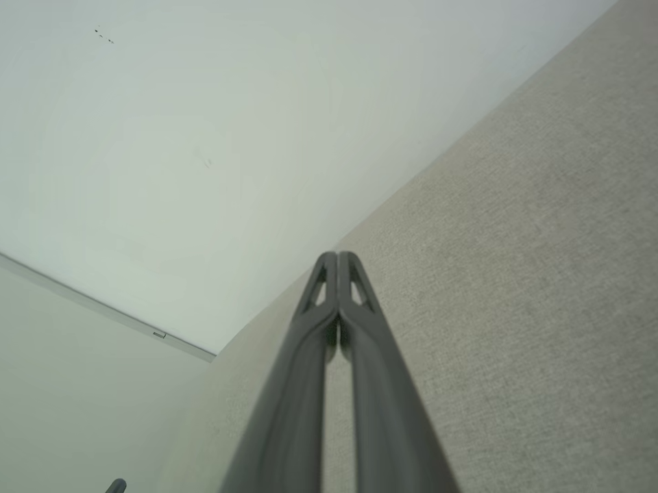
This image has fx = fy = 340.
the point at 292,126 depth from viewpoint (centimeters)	61.5
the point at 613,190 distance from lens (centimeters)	20.2
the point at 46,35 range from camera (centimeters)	57.6
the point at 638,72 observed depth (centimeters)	23.8
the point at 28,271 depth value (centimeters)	98.3
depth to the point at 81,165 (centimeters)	73.4
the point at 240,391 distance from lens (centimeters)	49.3
